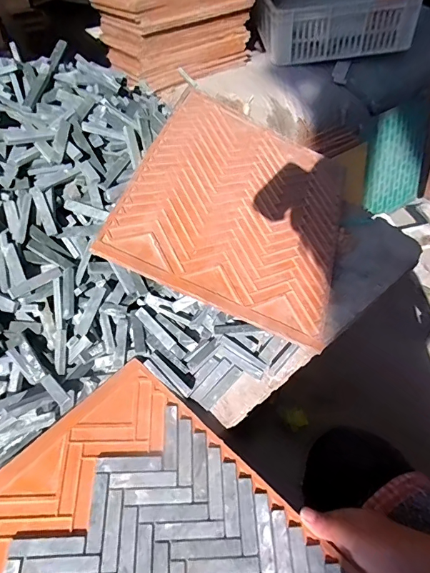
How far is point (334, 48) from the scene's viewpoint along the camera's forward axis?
45.80 inches

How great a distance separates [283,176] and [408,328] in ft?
2.405

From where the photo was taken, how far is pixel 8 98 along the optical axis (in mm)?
510

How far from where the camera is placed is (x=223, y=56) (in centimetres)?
108.1

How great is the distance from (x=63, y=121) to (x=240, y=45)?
30.75 inches

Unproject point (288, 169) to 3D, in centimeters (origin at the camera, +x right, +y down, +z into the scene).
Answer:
(11.3, -18.0, 62.6)

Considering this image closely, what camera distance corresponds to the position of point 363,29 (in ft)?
3.780

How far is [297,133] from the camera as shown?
1079 mm

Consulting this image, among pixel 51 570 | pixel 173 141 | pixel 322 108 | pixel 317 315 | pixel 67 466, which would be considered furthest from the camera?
pixel 322 108

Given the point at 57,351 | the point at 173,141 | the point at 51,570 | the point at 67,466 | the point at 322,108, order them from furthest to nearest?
1. the point at 322,108
2. the point at 173,141
3. the point at 57,351
4. the point at 67,466
5. the point at 51,570

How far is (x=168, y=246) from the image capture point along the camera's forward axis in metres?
0.486

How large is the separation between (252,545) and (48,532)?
0.601 feet

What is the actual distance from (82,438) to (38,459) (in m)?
0.044

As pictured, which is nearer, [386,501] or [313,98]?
[386,501]

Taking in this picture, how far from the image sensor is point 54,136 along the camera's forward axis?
1.594 feet

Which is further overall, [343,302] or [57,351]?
[343,302]

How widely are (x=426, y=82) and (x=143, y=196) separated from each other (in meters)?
1.257

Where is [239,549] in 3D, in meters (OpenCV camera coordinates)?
(0.022, 0.237, 0.367)

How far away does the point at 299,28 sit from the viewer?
108.7 cm

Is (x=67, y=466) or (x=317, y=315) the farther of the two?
(x=317, y=315)

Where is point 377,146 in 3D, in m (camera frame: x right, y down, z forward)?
(0.492, -0.425, 1.230)

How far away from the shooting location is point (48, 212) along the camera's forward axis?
19.43 inches

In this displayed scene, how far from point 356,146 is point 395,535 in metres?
1.008
